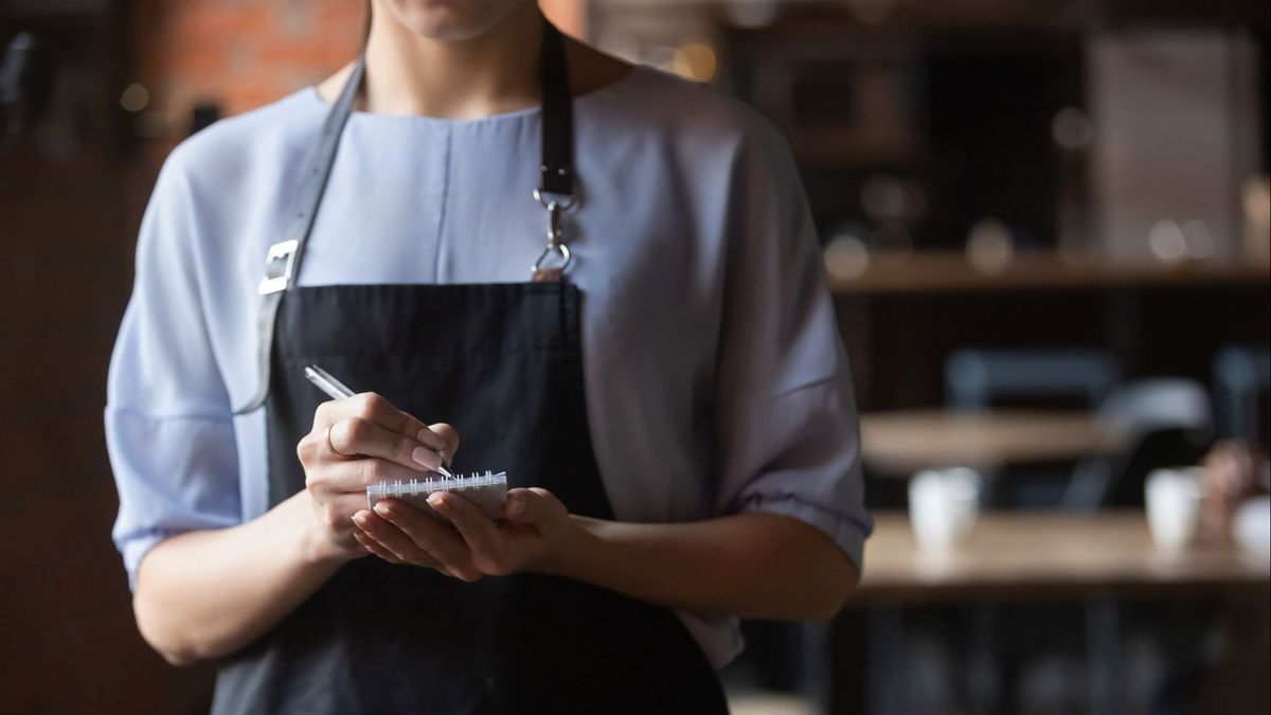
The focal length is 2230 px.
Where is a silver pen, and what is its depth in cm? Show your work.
Location: (342, 393)
Endpoints: (305, 365), (453, 478)
Size in pixels = √((453 − 305)² + (478 − 365)²) = 186 px
Physical size ≈ 11.8 cm
Distance from the camera = focal length × physical size / size in pixels = 2230 × 11.8 / 186 = 141.5 cm
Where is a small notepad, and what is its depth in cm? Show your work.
Location: (457, 484)
Endpoints: (367, 493), (506, 492)
Size in pixels = √((506 − 367)² + (493 − 492)²) = 139 px
Physical size ≈ 8.1 cm
Distance from the camera = focal length × physical size / size in pixels = 2230 × 8.1 / 139 = 129.9 cm
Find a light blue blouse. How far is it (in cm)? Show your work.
Location: (468, 214)
Endpoints: (138, 284), (830, 316)
Size in pixels = √((830 − 138)² + (316 − 284)²) = 693 px
Physical size ≈ 46.7 cm
Distance from the camera = focal length × physical size / size in pixels = 2230 × 46.7 / 693 = 150.3 cm
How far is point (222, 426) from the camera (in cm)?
150.6
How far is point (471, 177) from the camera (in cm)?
150.0
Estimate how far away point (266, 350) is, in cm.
146.0
